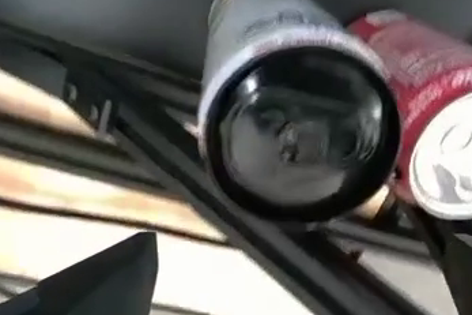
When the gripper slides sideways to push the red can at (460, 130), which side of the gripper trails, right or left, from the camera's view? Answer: left
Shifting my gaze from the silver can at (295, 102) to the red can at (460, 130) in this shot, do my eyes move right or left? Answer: right
